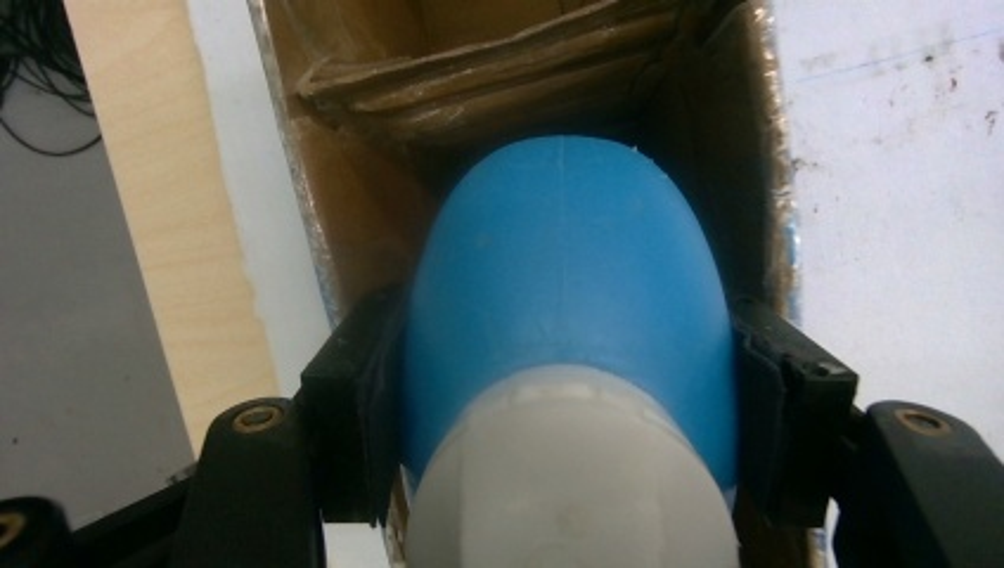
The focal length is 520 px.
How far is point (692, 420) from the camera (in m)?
0.075
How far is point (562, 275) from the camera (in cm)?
7.6
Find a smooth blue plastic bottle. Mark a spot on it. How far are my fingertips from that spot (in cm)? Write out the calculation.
Where the fingertips would meet: at (546, 318), depth ≈ 11.4 cm
Smooth blue plastic bottle: at (567, 278), depth ≈ 7.6 cm
Ahead = object depth - fingertip depth = 7.6 - 11.4 = -3.8 cm
Right of the fingertips ≈ 0.0 cm
Down from the fingertips ≈ -0.8 cm
Distance = √(ahead² + right² + down²) = √((-3.8)² + 0.0² + (-0.8)²) = 3.9 cm
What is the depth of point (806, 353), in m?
0.077
